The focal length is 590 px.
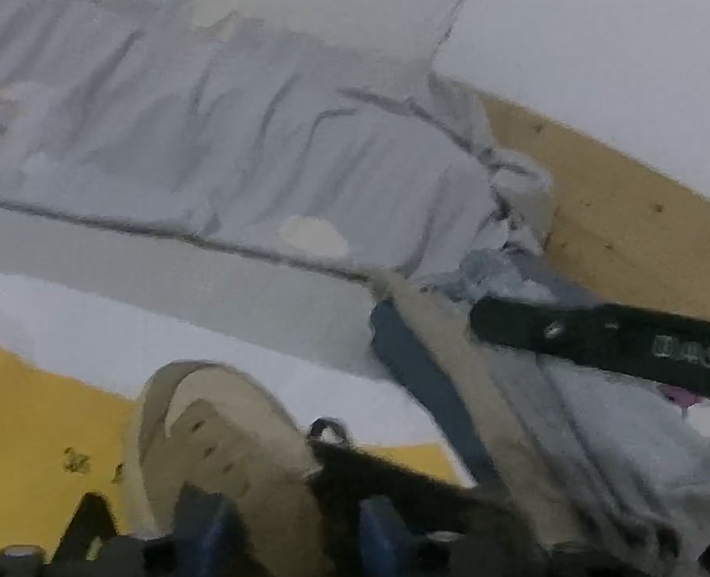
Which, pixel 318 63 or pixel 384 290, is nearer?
pixel 384 290

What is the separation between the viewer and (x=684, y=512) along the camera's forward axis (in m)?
0.405

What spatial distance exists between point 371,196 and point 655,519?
642 millimetres

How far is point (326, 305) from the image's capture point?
2.074 feet

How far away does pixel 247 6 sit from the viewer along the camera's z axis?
1248 millimetres

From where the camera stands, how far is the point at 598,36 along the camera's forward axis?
1.243m

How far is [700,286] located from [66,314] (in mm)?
1024

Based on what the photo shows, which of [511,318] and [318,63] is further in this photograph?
[318,63]

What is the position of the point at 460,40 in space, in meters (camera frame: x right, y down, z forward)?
(0.306, -0.703, 1.552)

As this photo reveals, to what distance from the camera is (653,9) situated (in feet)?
3.762

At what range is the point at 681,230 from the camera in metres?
1.001

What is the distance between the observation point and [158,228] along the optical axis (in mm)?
577

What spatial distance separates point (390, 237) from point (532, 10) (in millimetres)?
939

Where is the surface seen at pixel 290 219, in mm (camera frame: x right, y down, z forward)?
(-86, -94, 797)

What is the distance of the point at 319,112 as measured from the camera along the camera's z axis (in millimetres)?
912

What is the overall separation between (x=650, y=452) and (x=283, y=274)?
0.421 metres

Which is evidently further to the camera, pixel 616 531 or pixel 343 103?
pixel 343 103
